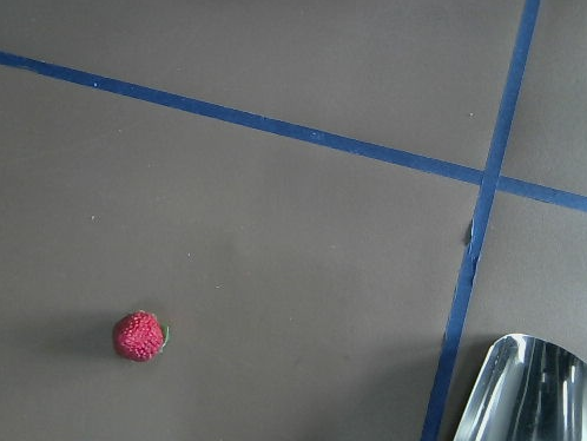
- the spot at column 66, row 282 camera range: 37.9 cm.
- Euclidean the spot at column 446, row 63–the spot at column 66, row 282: 30.3 cm.
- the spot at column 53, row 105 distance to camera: 39.5 cm.
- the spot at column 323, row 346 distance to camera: 35.9 cm.
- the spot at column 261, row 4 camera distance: 39.0 cm.
